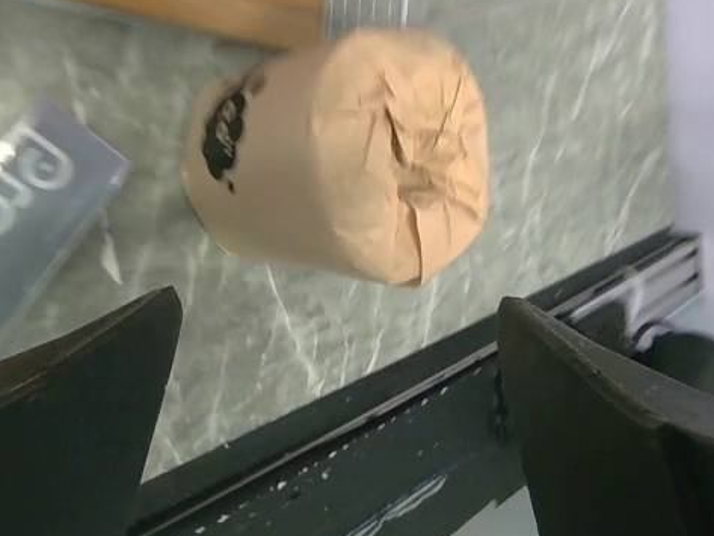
Please report the distance between the lens and the surface at (212, 483). Roughly is fine.
approx. 0.33 m
Please report the distance between the lens and the surface at (452, 11). Roughly is fine.
approx. 0.41 m
Please report the distance between the lens and the surface at (106, 118). Roughly is fine.
approx. 0.27 m
Please report the distance between the lens and the surface at (190, 450). Roughly is fine.
approx. 0.32 m
